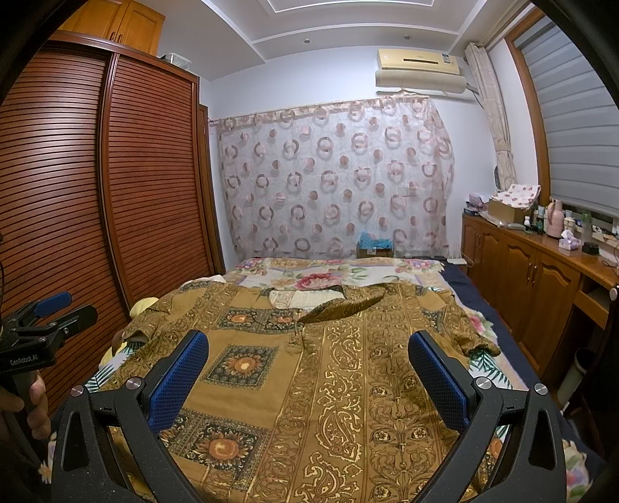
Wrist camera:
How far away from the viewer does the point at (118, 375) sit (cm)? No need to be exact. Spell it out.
Twenty-eight centimetres.
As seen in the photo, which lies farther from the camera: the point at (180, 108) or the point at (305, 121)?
The point at (305, 121).
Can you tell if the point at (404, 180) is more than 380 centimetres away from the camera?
No.
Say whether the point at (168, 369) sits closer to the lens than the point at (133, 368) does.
Yes.
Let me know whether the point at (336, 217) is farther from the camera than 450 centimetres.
No.
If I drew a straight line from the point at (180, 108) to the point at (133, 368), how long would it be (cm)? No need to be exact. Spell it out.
One hundred thirty-nine centimetres.
